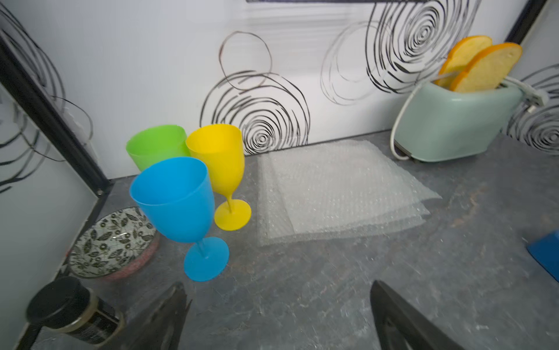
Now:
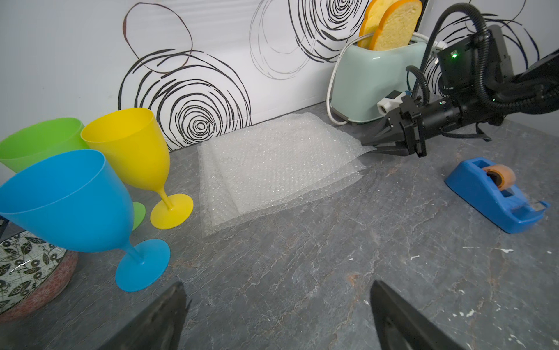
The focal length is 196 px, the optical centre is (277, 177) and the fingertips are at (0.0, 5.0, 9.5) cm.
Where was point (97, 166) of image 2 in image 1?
[201, 175]
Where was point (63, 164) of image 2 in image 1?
[173, 167]
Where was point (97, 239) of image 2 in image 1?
[188, 233]
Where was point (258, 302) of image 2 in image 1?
[305, 324]
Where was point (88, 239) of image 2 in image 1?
[183, 232]
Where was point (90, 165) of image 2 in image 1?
[195, 173]
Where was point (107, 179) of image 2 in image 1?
[206, 188]
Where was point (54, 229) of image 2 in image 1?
[165, 222]
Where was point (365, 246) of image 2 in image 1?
[422, 298]
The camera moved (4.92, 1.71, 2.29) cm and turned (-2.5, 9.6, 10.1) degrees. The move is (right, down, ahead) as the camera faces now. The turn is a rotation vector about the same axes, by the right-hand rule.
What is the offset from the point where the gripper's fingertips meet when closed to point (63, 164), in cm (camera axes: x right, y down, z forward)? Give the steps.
Match in image 1: (173, 167)
Lens distortion: small
With the camera's turn undone = (173, 167) rotated by (2.5, -9.6, -10.1) degrees = (125, 180)
Disparity in x = 125 - 63 = 62 px
Pixels from centre = 125 - 277 = -152 px
Depth = (focal length * move right - pixels from centre * move ahead) / disparity = (196 * 4.92 - (-152) * 2.29) / 62 = (964.32 - (-348.08)) / 62 = 1312.4 / 62 = 21.2 cm
Right of the camera: about -23.3 cm
Down from the camera: about -1.3 cm
Offset = (right, down, depth) - fingertips = (-23.3, -1.3, 21.2) - (0.0, 5.0, 9.5) = (-23.3, -6.3, 11.7) cm
Is that point where the fingertips would close? no
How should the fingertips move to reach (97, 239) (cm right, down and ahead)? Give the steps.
Match in image 1: (188, 233)
Lens distortion: small
With the camera's turn undone = (188, 233) rotated by (2.5, -9.6, -10.1) degrees = (158, 247)
Disparity in x = 158 - 97 = 61 px
Pixels from centre = 158 - 277 = -119 px
Depth = (focal length * move right - pixels from centre * move ahead) / disparity = (196 * 4.92 - (-119) * 2.29) / 61 = (964.32 - (-272.51)) / 61 = 1236.83 / 61 = 20.3 cm
Right of the camera: about -18.7 cm
Down from the camera: about 6.1 cm
Offset = (right, down, depth) - fingertips = (-18.7, 6.1, 20.3) - (0.0, 5.0, 9.5) = (-18.7, 1.1, 10.8) cm
Is that point where the fingertips would close? no
